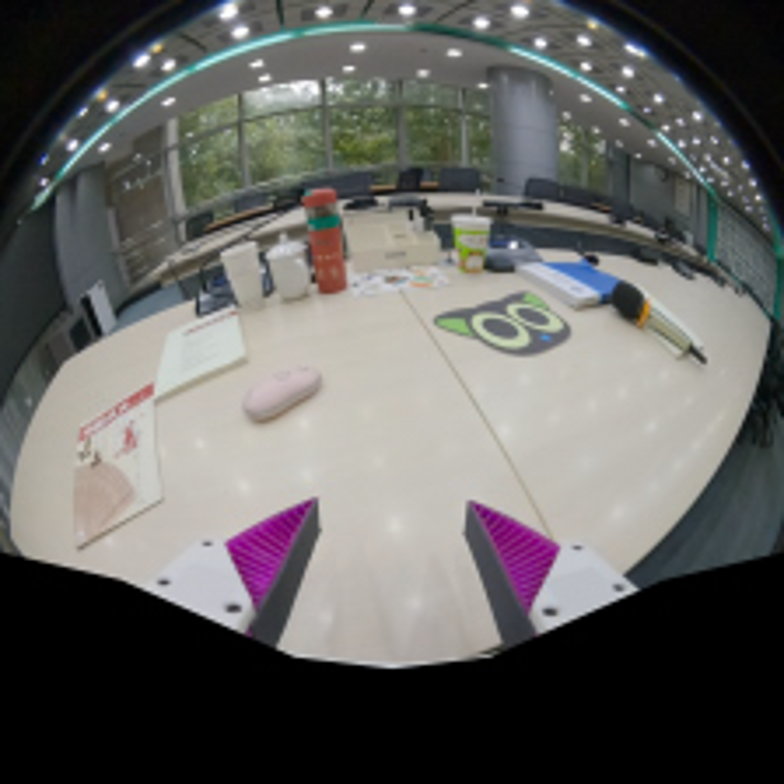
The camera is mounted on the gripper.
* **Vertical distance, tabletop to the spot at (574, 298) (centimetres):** 2.1
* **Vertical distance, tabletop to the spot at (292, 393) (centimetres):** 1.7
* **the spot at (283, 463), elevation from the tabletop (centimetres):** 0.0
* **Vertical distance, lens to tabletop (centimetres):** 24.6
